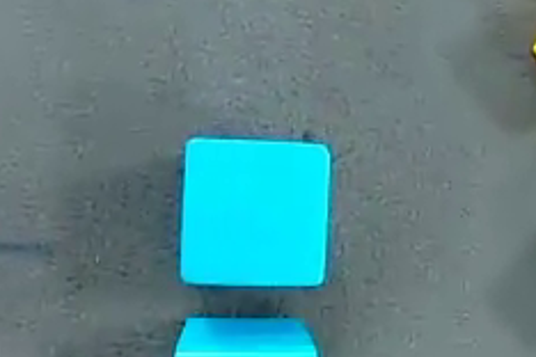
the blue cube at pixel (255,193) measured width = 3.0 centimeters.
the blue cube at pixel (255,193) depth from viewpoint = 9.9 centimeters.
